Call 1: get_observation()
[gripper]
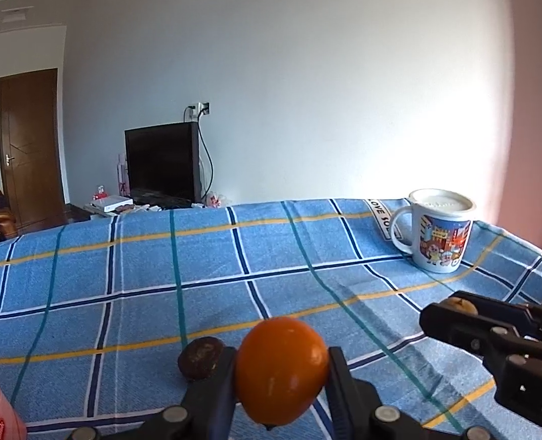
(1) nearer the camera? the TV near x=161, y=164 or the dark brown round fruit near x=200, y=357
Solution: dark brown round fruit
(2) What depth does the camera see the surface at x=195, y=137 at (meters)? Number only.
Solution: 1.51
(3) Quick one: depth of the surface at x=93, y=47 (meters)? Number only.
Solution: 2.47
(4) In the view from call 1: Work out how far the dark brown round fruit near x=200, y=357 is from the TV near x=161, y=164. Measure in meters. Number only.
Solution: 1.69
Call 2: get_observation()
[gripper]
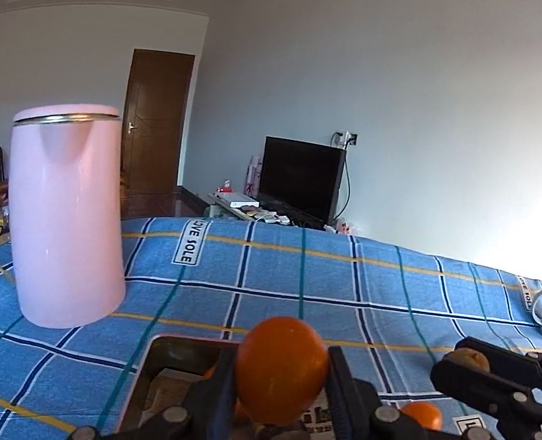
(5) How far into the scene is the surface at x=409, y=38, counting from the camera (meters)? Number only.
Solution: 1.38
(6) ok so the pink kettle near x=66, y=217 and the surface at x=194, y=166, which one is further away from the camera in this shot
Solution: surface at x=194, y=166
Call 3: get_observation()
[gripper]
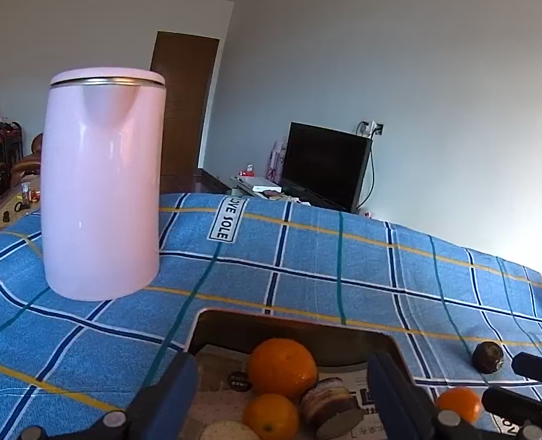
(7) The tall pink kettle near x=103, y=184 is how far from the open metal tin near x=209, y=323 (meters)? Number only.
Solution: 0.15
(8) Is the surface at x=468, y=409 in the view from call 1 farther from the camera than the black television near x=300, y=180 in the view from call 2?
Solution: no
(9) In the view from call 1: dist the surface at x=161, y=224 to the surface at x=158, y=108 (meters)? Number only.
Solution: 1.86
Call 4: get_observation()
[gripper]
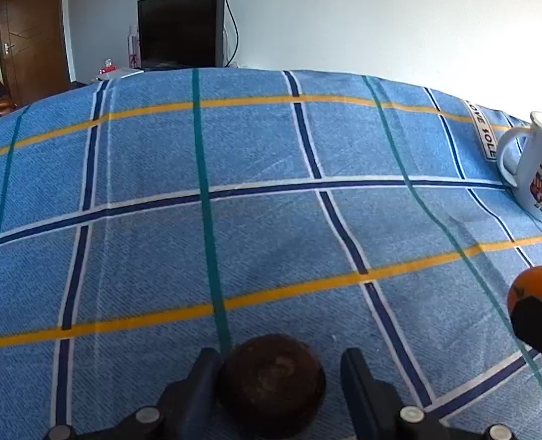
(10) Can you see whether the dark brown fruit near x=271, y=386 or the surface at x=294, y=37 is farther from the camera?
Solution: surface at x=294, y=37
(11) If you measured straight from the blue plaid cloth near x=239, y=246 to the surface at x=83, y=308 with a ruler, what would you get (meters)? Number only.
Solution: 0.09
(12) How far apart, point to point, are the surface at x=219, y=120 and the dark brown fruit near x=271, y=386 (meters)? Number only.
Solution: 0.18
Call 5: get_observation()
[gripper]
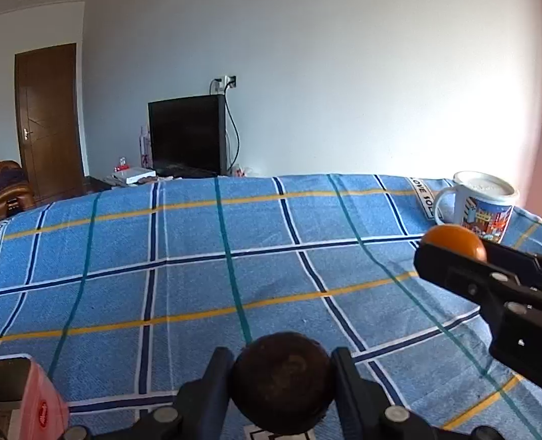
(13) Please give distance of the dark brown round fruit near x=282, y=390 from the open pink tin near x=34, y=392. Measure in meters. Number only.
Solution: 0.14
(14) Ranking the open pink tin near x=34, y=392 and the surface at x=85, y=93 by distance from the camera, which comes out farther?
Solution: surface at x=85, y=93
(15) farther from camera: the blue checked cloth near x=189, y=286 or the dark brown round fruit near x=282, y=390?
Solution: blue checked cloth
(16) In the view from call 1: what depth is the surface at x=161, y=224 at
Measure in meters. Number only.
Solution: 0.37
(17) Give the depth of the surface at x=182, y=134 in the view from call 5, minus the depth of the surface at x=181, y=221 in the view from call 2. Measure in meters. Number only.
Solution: 1.29
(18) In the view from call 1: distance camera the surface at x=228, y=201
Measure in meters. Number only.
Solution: 1.67
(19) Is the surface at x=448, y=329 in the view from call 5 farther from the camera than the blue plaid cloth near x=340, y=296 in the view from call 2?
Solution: no
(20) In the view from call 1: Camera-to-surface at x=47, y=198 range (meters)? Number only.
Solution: 3.45
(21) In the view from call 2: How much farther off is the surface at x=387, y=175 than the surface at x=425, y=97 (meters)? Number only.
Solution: 0.22
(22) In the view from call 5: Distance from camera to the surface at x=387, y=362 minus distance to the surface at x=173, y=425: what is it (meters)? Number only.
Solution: 0.12
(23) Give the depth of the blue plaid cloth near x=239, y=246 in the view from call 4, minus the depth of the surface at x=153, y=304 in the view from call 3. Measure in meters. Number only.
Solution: -0.10
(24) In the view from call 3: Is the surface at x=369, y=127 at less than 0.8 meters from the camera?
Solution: no
